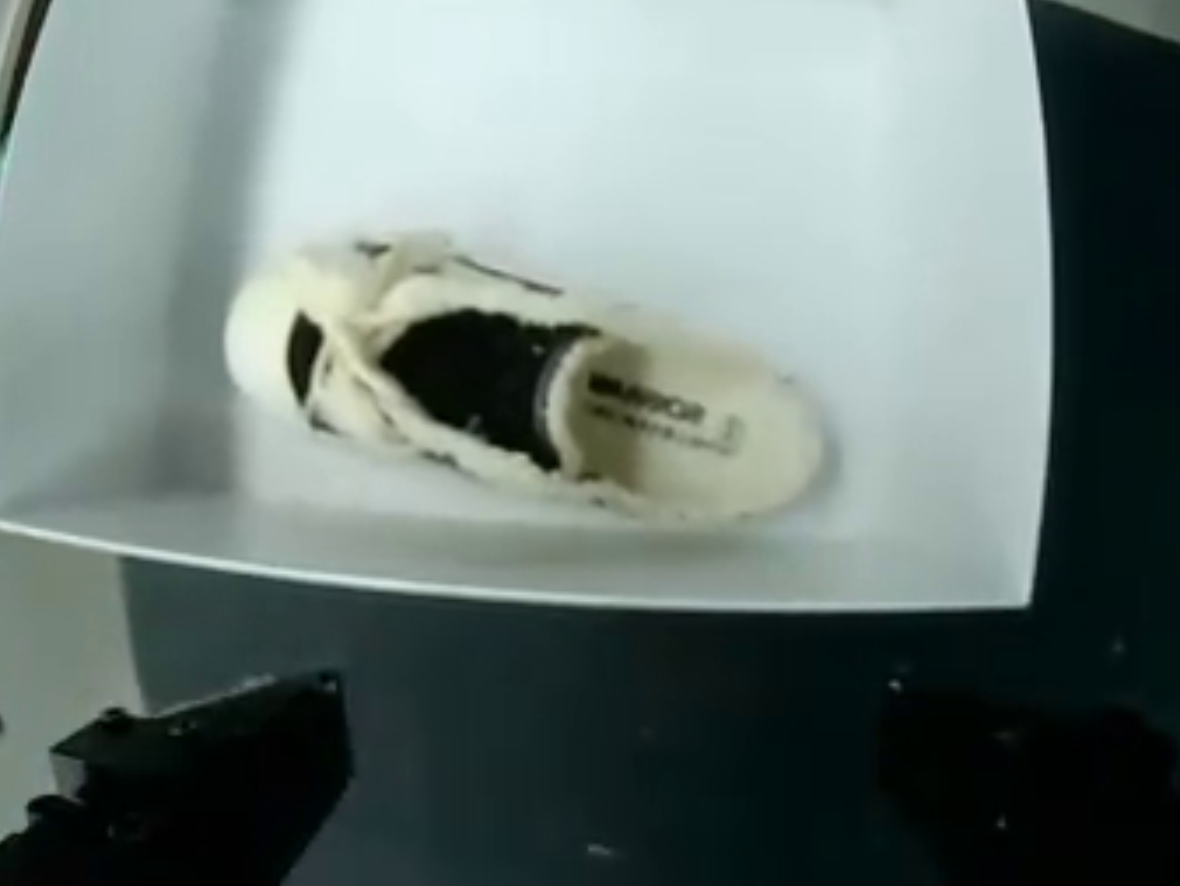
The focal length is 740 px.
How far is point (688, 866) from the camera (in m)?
0.348
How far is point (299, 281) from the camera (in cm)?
27.4
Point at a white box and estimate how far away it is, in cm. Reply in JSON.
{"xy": [670, 47], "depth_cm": 34.1}
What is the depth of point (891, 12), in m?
0.331
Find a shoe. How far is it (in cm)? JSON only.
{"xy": [414, 351], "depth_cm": 28.8}
